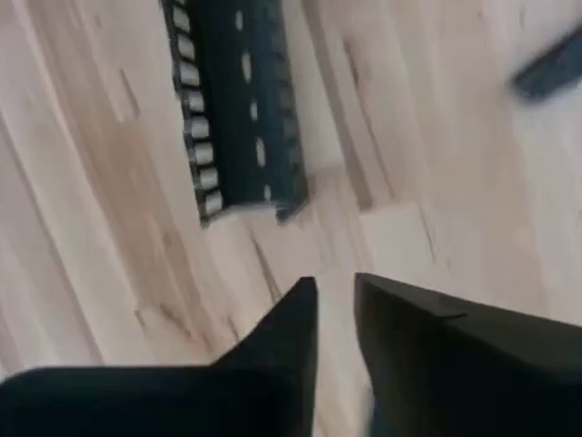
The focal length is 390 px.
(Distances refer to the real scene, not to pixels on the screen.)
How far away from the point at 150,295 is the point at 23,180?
12.5 cm

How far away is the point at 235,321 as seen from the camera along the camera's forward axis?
0.885 ft

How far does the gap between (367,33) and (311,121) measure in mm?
55

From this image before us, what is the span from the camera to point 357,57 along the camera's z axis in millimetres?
212

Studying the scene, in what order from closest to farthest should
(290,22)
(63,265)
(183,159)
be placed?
(290,22)
(183,159)
(63,265)

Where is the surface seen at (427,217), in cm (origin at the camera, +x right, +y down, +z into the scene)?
(7.8, 0.0, 22.3)

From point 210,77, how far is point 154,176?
75mm

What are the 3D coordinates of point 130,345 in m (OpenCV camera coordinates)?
(-0.122, 0.096, 0.297)

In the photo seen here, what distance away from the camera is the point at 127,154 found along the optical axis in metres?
0.26

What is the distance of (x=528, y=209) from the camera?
20.8cm

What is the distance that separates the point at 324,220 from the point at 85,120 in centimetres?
17.2

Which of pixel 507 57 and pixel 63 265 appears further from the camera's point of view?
pixel 63 265

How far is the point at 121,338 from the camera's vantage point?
0.30 m

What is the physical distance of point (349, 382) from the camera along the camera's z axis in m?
0.26

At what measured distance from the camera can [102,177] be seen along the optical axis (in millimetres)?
269

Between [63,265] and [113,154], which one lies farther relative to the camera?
[63,265]

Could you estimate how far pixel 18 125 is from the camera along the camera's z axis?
0.904ft

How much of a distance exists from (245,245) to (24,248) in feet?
0.59

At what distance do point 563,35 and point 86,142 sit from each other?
0.932 feet

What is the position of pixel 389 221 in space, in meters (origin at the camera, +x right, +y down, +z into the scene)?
(0.058, 0.002, 0.228)

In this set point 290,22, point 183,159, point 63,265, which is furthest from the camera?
point 63,265

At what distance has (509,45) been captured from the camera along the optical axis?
0.634ft

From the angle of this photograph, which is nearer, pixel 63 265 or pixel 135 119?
pixel 135 119
